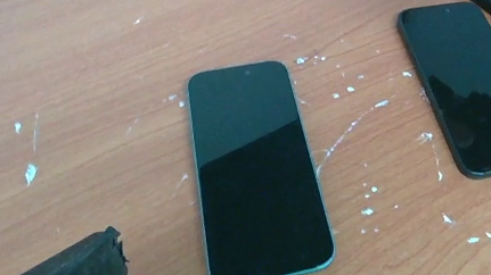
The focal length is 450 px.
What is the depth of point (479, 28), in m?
0.35
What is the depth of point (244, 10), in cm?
36.1
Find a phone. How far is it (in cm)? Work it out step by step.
Location: (267, 232)
Endpoints: (198, 184), (311, 162)
Apparent size = √((311 - 198)² + (184 - 162)²) = 115 px
Physical size ≈ 7.0 cm
Depth = focal length × physical size / apparent size = 450 × 7.0 / 115 = 27.4 cm
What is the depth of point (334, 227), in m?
0.26
